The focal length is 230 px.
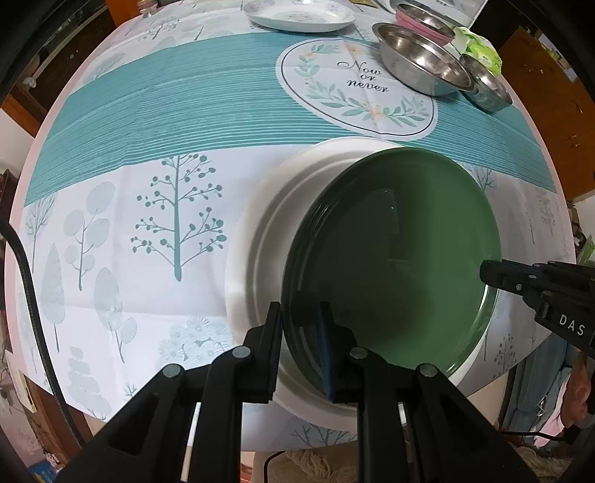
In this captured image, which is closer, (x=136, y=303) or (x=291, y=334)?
(x=291, y=334)

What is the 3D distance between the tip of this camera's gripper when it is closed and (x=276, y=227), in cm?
5.5

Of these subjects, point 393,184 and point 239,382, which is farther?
point 393,184

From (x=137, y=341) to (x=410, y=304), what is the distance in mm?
206

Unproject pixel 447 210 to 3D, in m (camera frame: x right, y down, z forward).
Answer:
(0.103, -0.028, 0.129)

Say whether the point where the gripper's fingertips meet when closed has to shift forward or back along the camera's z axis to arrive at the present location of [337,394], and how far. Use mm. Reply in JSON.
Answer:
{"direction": "back", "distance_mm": 67}

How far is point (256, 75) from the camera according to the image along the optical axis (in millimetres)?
190

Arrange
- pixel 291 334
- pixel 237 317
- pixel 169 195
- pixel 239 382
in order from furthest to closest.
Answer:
pixel 169 195 > pixel 237 317 > pixel 291 334 > pixel 239 382

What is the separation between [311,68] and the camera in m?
0.198

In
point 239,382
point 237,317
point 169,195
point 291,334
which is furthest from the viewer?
point 169,195

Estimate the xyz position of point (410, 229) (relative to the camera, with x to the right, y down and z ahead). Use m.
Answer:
(0.072, -0.014, 0.131)

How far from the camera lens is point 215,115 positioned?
6.95 inches

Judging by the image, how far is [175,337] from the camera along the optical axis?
14.4 cm

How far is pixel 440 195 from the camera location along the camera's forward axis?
125 millimetres

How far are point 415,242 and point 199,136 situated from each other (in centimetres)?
19.3

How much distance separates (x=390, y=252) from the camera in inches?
5.20

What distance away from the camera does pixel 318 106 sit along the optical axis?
187mm

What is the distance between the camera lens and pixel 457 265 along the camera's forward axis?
139 millimetres

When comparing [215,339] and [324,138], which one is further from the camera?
[324,138]

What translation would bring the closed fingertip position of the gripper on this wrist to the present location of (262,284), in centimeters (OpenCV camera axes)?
(-2.1, -1.4, 1.4)

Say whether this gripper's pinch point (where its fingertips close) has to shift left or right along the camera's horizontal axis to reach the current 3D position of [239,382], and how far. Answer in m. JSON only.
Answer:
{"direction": "left", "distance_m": 0.019}

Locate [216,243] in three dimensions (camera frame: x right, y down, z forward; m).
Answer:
(-0.057, -0.006, 0.158)

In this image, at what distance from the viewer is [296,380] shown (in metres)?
0.129

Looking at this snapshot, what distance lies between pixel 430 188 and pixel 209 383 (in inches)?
6.03

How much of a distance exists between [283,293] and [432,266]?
103 mm

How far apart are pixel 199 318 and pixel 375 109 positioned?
0.824 ft

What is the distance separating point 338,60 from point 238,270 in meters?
0.272
